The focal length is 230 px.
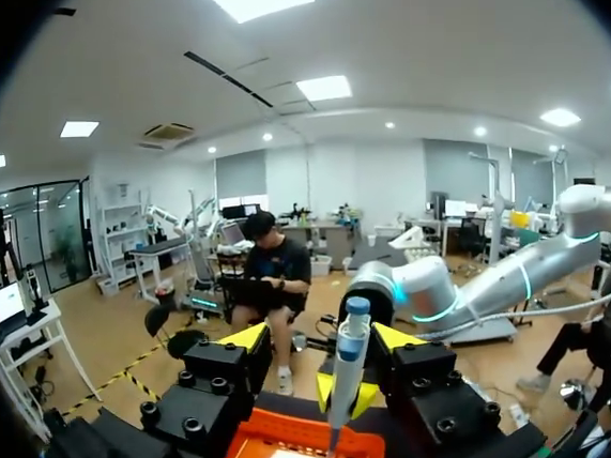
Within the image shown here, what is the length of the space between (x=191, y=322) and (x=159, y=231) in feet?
9.995

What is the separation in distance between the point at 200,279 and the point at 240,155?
404.1 centimetres

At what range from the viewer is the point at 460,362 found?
121.9 cm

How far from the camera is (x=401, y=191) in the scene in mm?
4588

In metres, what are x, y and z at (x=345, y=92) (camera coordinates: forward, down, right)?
(2.545, -1.786, 0.487)

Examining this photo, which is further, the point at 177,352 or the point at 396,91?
the point at 396,91

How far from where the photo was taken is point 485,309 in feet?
1.003

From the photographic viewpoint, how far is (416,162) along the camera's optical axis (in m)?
4.416

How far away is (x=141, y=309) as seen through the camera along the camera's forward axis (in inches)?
91.00

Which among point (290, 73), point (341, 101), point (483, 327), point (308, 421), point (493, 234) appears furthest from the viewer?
point (341, 101)

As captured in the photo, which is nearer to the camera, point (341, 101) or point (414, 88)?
point (414, 88)

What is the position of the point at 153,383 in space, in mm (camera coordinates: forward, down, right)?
(1145, 1157, -1202)

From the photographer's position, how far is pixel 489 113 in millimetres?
2401

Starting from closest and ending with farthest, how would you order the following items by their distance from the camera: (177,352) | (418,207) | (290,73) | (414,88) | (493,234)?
(177,352), (493,234), (290,73), (414,88), (418,207)

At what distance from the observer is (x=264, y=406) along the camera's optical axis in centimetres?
41.0

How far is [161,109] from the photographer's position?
2.261 meters

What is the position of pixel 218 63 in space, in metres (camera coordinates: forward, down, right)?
(1.649, -1.606, -0.857)

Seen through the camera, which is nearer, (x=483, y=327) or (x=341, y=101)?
(x=483, y=327)

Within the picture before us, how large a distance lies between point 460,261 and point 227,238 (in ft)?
13.014

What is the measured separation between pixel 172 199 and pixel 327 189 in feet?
11.851

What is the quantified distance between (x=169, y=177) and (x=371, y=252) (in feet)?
15.811

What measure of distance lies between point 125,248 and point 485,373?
17.451 ft

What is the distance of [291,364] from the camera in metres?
1.551
